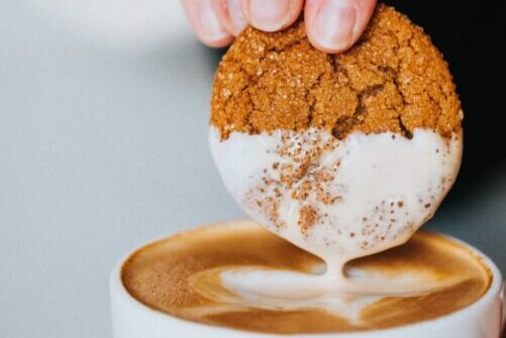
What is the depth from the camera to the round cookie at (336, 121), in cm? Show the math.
Opposite edges: (382, 4), (382, 252)
True size across the view: about 6.1 cm
Size in pixels = 252 - 4 = 248 px
Focal length: about 1230 px
Distance = focal length * true size / size in pixels = 1230 * 6.1 / 248 = 30.3 cm
